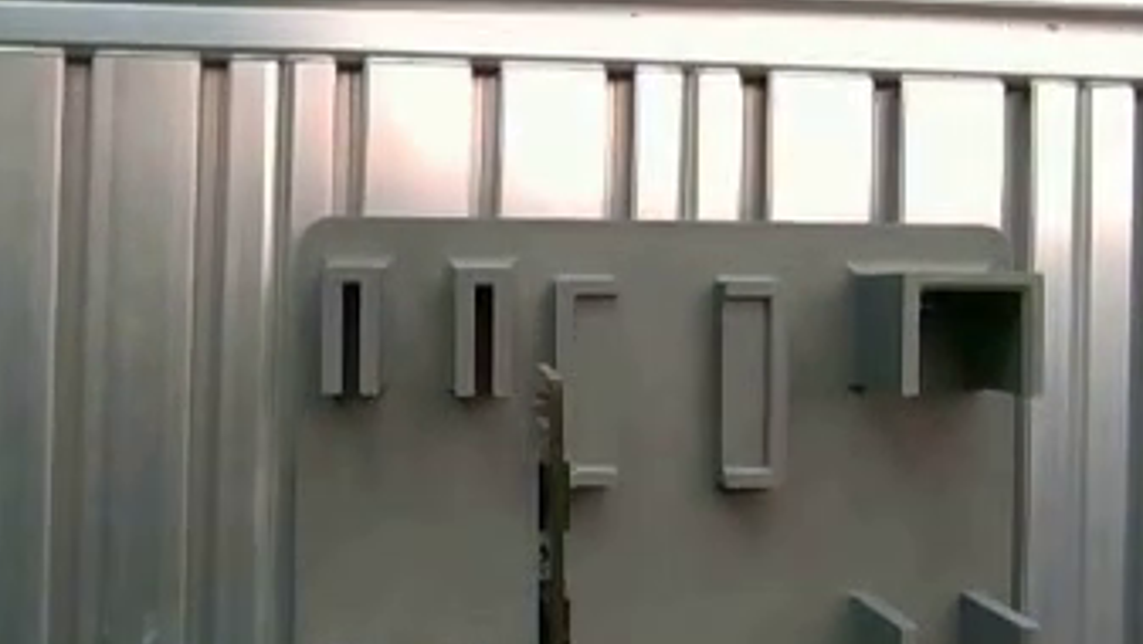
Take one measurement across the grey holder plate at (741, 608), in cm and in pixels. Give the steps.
Real size ≈ 20.7 cm
Edge pixels: (296, 570), (1012, 581)
Size in the image = √((1012 − 296)² + (581 − 570)²) = 716 px
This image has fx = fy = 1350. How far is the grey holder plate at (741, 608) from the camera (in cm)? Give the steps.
Depth = focal length × real size / size in the image = 1350 × 20.7 / 716 = 39.0 cm
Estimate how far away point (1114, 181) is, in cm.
39.8
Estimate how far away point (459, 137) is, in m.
0.391
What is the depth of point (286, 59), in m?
0.390
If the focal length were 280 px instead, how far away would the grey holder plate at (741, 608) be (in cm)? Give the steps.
Depth = focal length × real size / size in the image = 280 × 20.7 / 716 = 8.1 cm
